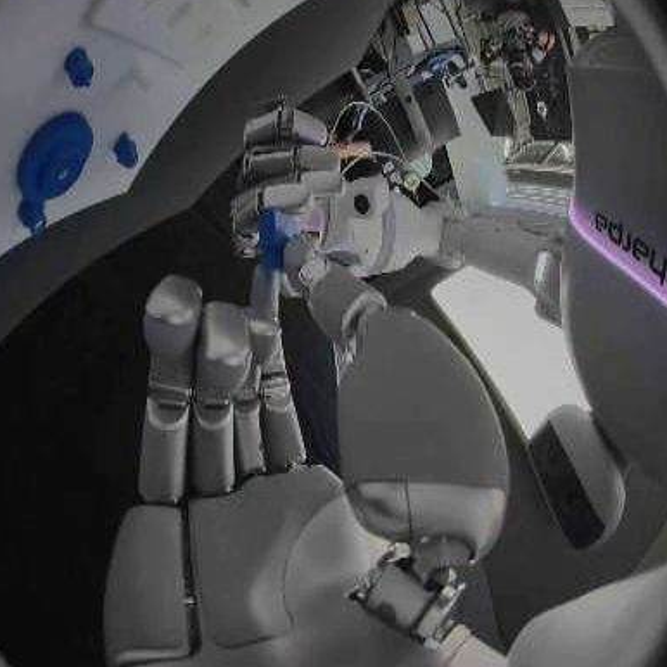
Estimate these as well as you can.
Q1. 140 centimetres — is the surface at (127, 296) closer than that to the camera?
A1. yes

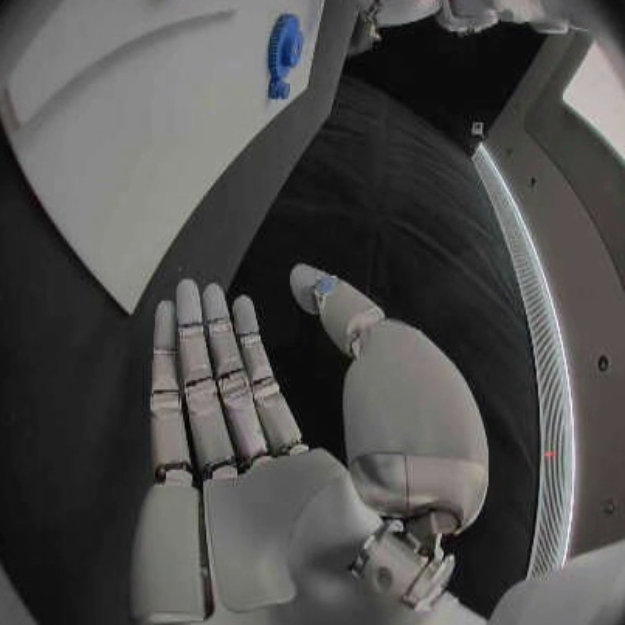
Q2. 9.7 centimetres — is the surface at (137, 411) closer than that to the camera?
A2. no

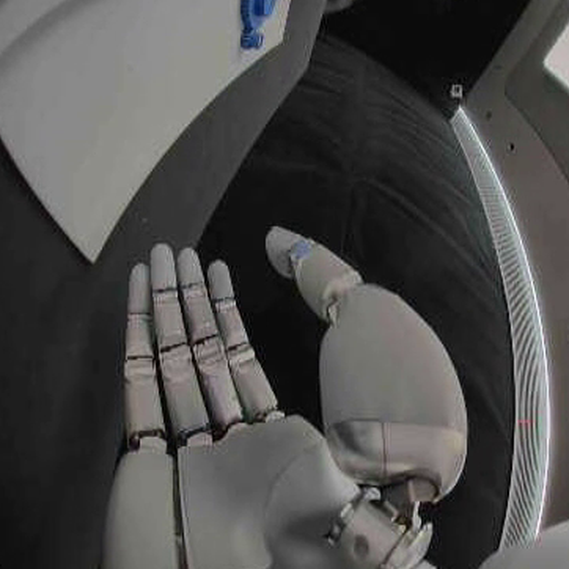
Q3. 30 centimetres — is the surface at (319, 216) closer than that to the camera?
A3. no

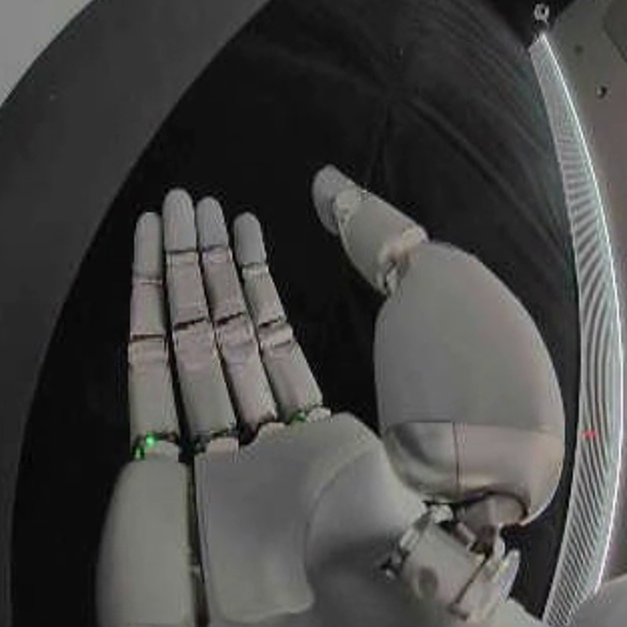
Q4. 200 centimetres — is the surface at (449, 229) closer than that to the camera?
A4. yes

